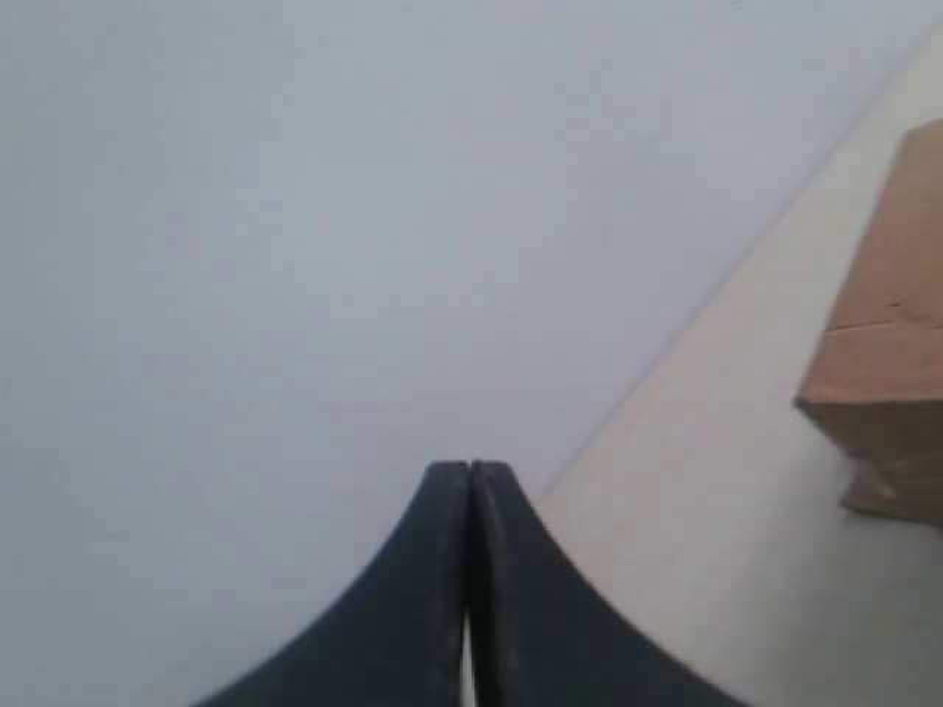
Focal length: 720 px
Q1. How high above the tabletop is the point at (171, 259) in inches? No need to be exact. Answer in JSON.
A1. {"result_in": 16}

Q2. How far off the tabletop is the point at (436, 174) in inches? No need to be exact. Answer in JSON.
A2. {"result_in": 11}

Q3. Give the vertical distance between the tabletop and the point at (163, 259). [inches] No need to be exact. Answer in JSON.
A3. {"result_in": 16}

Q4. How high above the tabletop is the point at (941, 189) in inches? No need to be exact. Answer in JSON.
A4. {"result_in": 4}

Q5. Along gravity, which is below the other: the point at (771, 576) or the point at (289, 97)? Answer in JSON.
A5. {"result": "point at (771, 576)"}

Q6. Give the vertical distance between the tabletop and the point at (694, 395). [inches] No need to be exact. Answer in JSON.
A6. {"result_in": 0}

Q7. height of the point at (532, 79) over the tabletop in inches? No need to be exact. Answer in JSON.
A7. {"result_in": 10}

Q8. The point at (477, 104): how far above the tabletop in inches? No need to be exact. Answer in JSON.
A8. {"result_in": 11}

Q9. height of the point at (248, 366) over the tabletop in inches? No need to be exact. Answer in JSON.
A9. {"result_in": 12}

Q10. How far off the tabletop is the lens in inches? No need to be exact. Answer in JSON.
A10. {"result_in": 13}

